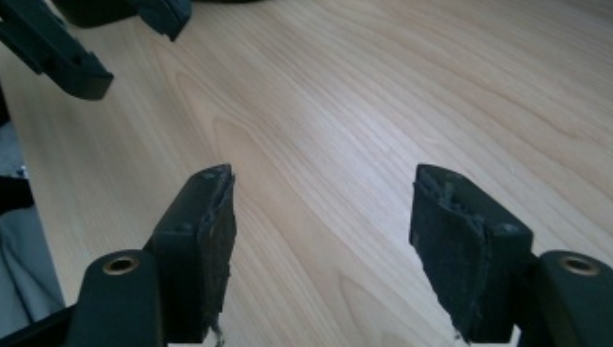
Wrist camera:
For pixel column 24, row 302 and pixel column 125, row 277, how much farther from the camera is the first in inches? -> about 6.2 inches
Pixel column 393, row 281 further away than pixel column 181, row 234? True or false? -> true
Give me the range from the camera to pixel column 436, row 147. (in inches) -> about 8.0 inches
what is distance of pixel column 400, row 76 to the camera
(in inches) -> about 9.1 inches
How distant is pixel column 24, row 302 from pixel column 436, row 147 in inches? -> about 9.8 inches
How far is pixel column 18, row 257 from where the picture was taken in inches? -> about 9.6 inches
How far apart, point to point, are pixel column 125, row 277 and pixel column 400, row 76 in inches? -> about 7.9 inches
